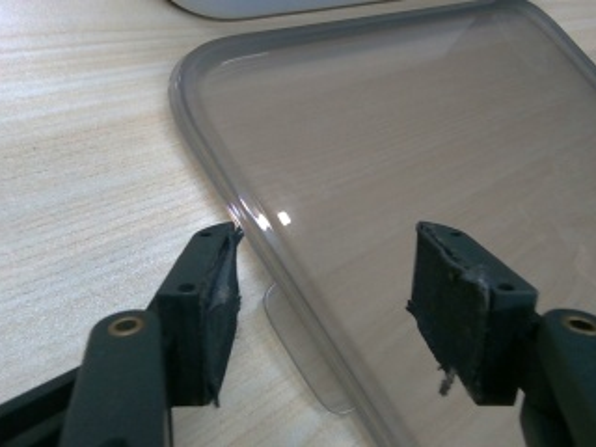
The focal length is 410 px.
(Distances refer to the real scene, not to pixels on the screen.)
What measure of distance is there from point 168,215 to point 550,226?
0.185 m

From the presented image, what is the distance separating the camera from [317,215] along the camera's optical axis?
5.99 inches

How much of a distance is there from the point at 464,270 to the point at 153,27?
0.154 m

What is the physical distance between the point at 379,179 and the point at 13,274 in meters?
0.133

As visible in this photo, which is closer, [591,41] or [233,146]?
[233,146]

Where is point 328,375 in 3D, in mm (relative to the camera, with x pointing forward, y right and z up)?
(126, 10, -47)

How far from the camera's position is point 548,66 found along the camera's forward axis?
28.9 centimetres

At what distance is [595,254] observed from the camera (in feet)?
0.686

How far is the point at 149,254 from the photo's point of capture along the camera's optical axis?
0.400ft

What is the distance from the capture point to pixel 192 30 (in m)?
0.171

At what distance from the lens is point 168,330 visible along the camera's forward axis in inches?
2.74

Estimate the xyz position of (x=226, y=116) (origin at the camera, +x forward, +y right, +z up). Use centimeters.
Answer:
(15.5, -2.7, 4.1)

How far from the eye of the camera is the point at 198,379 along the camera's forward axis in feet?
0.232

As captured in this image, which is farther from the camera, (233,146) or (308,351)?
(233,146)

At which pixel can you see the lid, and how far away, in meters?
(459, 140), 0.207 meters

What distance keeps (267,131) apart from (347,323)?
0.261 feet

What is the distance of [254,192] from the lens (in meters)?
0.145

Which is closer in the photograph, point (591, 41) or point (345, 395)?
point (345, 395)
